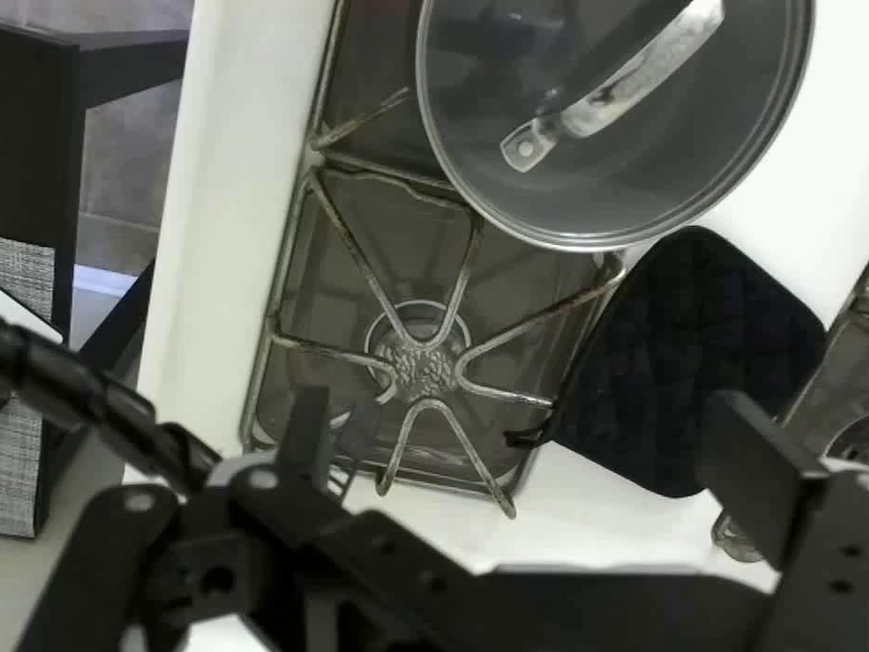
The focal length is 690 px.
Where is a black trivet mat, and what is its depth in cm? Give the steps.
Position in the image: (680, 356)
Edges: (620, 476), (758, 266)
Span in the image = √((758 − 620)² + (476 − 266)²) = 251 px
Actual span ≈ 17.2 cm
Distance from the camera = focal length × actual span / span in the image = 690 × 17.2 / 251 = 47.3 cm
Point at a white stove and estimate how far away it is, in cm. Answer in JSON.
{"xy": [230, 235], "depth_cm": 43.3}
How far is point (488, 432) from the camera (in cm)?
51.5
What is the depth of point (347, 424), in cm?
48.2
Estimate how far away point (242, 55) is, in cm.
38.8
